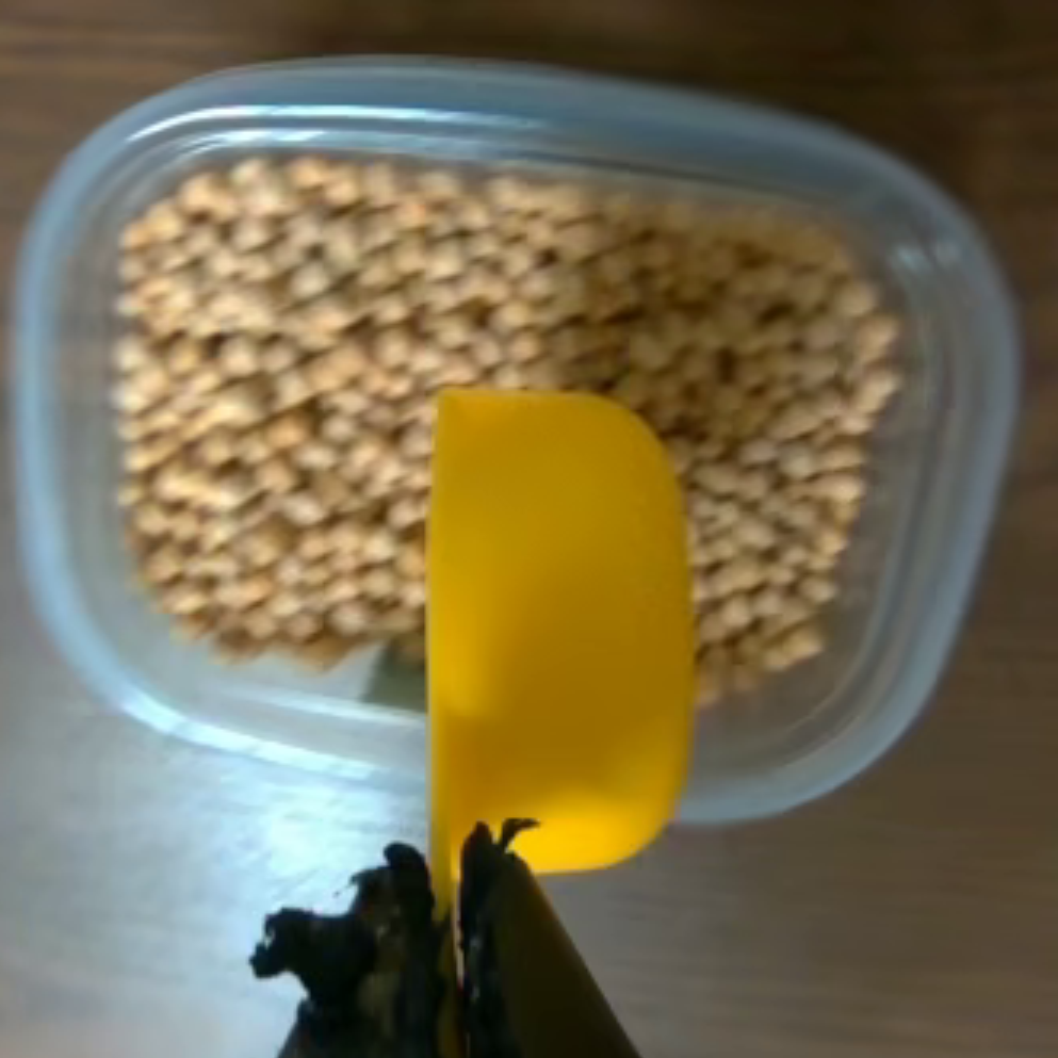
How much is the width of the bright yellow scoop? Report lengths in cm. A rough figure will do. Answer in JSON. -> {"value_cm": 3}
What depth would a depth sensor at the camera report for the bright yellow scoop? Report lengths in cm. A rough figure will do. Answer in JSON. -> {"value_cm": 11}
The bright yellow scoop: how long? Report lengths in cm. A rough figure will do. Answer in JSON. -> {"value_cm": 5}
